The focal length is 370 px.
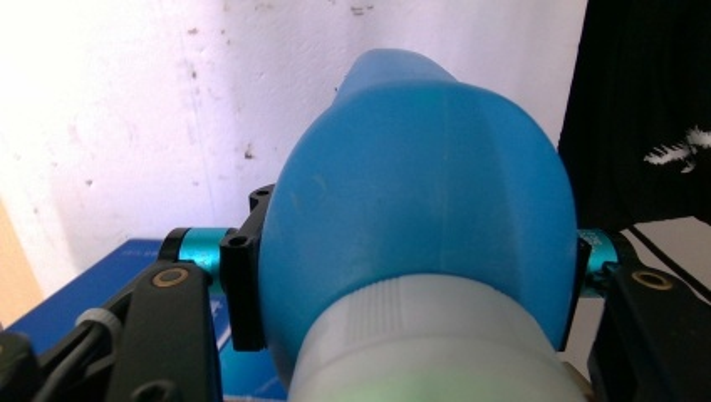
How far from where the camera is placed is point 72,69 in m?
0.29

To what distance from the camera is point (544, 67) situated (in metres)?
0.27

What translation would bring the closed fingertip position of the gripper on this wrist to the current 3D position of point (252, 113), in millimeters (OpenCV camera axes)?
(-95, -80, 185)

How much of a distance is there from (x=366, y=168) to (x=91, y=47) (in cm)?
32.3

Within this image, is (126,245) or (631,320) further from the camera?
(126,245)

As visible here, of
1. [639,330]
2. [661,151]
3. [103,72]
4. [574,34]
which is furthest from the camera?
[661,151]

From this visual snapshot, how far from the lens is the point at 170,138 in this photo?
0.31 m

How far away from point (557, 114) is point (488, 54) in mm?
74

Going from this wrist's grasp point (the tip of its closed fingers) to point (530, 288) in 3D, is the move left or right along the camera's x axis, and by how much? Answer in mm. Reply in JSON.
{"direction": "right", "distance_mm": 25}

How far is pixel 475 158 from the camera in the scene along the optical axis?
0.07 metres

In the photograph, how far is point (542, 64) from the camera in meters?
0.27

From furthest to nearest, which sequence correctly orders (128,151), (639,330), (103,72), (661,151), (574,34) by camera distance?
(661,151) > (128,151) > (103,72) > (574,34) > (639,330)

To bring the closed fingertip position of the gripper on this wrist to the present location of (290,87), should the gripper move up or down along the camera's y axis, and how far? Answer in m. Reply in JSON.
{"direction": "up", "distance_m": 0.098}

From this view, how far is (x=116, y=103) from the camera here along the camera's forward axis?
30.2 cm

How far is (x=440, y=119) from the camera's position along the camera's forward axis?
70mm

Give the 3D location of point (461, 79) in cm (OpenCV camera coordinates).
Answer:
(8.2, -9.4, 28.0)

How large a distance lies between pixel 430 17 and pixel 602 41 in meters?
0.17

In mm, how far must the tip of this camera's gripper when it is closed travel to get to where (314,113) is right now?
203

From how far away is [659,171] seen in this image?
346 millimetres

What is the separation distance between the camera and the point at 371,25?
269 millimetres

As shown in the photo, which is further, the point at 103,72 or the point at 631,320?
the point at 103,72

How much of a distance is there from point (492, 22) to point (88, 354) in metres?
0.29

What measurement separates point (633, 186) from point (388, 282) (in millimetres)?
401

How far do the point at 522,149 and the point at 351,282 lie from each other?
0.04 m

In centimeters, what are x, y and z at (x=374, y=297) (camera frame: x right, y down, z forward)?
(0.3, 1.7, 6.3)

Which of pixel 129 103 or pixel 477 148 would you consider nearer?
pixel 477 148

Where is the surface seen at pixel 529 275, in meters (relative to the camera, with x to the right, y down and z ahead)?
(0.034, 0.014, 0.070)
